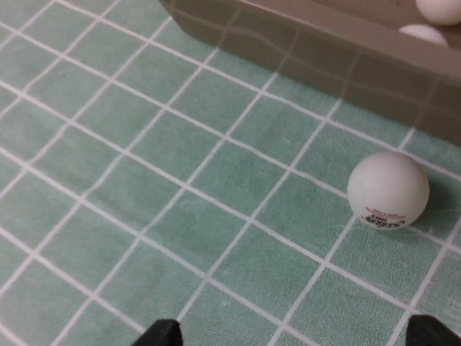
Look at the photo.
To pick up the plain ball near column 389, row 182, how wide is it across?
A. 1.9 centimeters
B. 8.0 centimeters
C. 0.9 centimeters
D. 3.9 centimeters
D. 3.9 centimeters
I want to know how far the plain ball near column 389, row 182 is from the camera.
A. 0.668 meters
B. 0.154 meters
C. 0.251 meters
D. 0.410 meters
C. 0.251 meters
